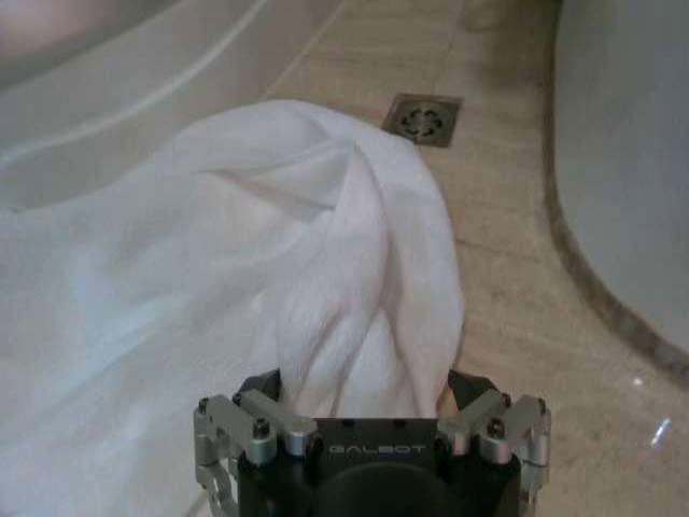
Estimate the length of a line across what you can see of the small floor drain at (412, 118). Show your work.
Real size ≈ 10.0 cm
Edge pixels: (386, 116), (455, 123)
Apparent size = sqrt((455 - 386)^2 + (123 - 116)^2) = 69 px
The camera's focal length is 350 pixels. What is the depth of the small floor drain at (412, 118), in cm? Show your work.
Depth = focal length * real size / apparent size = 350 * 10.0 / 69 = 50.7 cm
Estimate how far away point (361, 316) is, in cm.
22.4
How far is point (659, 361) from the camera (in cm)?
27.6
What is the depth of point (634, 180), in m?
0.254
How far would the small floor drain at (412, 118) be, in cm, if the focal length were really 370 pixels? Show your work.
Depth = focal length * real size / apparent size = 370 * 10.0 / 69 = 53.6 cm
